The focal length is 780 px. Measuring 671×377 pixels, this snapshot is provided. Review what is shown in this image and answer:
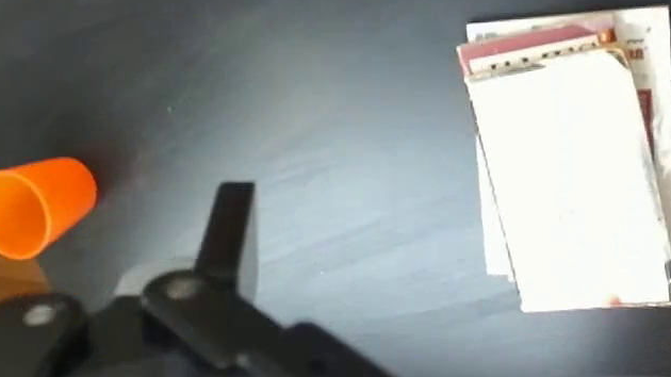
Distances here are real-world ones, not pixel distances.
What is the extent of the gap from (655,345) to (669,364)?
0.018 meters

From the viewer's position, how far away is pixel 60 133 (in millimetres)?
716

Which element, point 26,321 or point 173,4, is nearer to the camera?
point 26,321

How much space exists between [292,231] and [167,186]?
0.122 metres

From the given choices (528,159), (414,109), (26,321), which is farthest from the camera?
(414,109)

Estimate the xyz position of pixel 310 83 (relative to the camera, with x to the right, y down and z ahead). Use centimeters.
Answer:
(-2.0, -8.5, 62.4)

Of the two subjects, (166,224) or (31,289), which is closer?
(166,224)

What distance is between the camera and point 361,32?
598 mm

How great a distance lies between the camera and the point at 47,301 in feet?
0.358

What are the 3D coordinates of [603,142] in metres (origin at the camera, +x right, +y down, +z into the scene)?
(0.181, -0.032, 0.534)

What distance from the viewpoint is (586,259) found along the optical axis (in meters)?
0.565

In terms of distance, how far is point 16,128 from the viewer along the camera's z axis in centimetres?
73.0

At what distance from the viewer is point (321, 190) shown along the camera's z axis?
0.649 metres

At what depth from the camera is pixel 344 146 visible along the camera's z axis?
0.631 m

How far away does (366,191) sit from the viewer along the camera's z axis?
2.088 feet

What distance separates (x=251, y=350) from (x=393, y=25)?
0.516 metres

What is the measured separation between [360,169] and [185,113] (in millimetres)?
161

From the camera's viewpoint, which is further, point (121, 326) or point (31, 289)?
point (31, 289)

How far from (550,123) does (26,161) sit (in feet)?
1.589

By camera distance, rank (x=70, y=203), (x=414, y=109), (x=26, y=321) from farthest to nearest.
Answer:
(x=70, y=203) → (x=414, y=109) → (x=26, y=321)

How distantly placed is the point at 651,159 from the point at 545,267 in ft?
0.352

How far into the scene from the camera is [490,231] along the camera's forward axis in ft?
2.015

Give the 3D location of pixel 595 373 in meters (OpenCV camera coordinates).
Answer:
(0.202, 0.143, 0.624)
